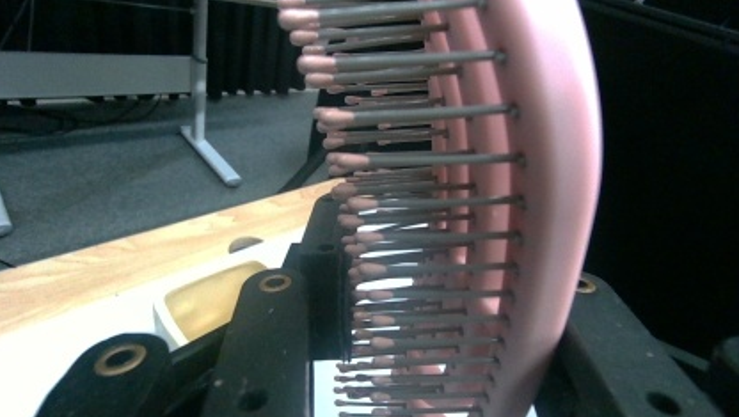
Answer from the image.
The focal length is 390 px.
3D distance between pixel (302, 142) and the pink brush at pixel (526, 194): 81.4 in.
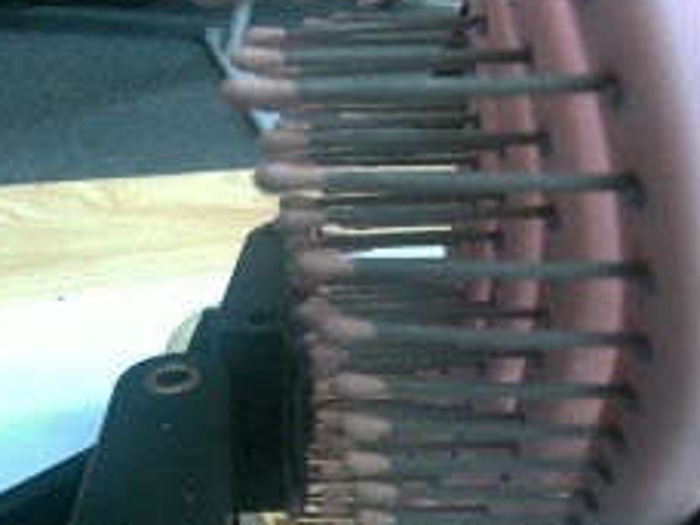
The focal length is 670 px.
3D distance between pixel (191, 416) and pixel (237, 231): 11.3 in.
